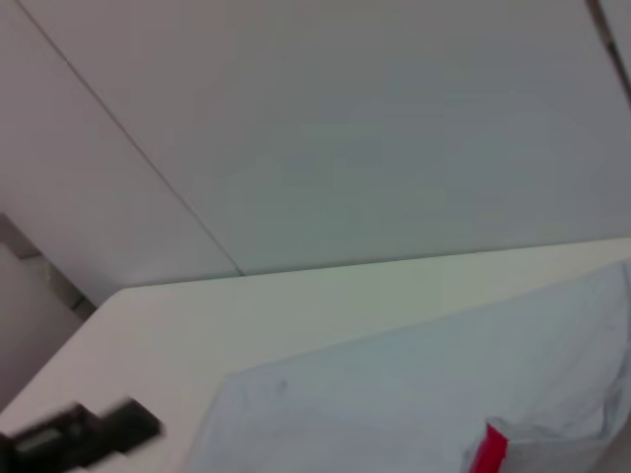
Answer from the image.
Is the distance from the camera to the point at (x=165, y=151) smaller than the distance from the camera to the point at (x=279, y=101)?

No

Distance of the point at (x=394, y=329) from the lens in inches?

16 inches

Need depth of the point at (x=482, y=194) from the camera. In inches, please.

15 inches

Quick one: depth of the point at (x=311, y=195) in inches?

18 inches

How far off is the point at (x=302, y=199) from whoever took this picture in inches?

19 inches

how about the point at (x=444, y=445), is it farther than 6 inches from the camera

Yes

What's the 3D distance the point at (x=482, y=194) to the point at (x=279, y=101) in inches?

6 inches

